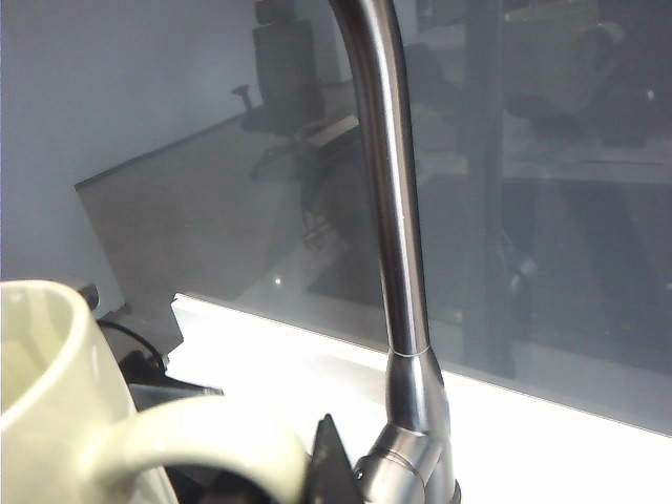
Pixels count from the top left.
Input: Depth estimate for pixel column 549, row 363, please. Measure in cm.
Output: 32.7 cm.
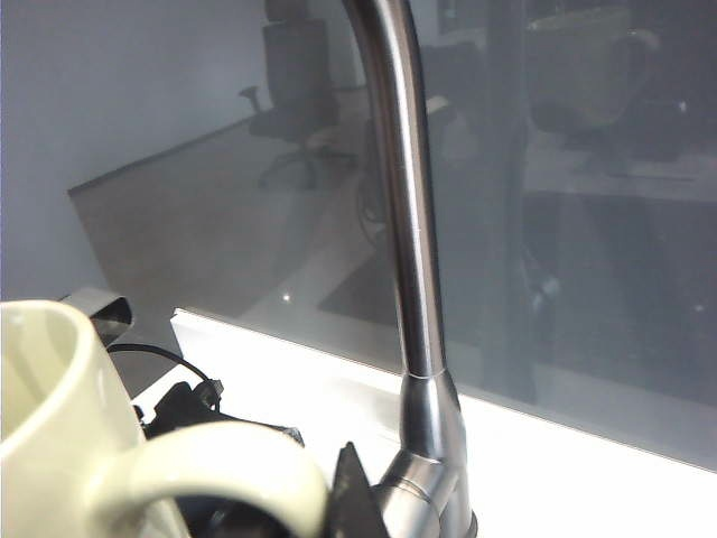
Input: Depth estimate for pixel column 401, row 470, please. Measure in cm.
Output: 29.5 cm.
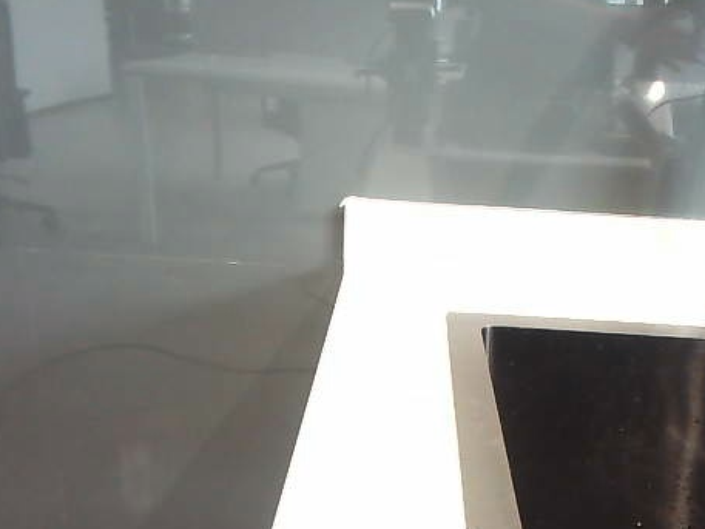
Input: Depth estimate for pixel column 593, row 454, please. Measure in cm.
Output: 50.9 cm.
